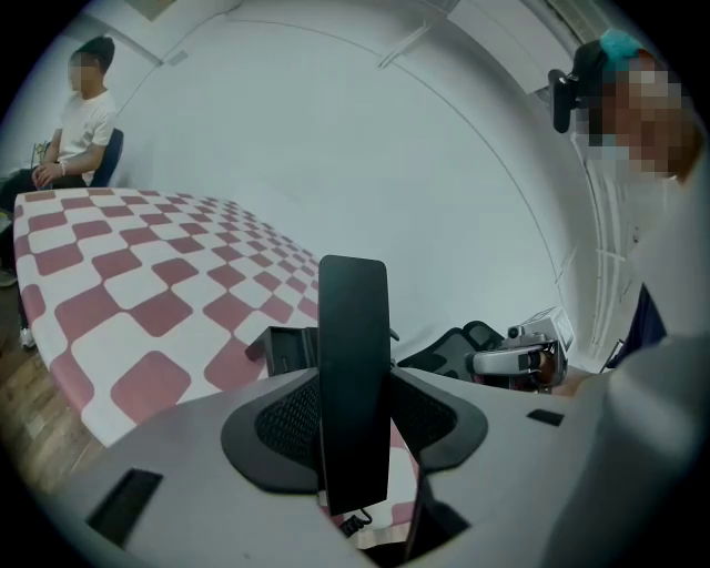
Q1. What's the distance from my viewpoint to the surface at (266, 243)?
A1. 64.4 cm

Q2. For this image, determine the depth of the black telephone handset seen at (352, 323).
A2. 10.3 cm

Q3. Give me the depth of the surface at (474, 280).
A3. 106.1 cm

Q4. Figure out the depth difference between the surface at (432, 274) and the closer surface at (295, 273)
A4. 44.9 cm

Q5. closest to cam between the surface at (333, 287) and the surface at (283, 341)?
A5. The surface at (333, 287)

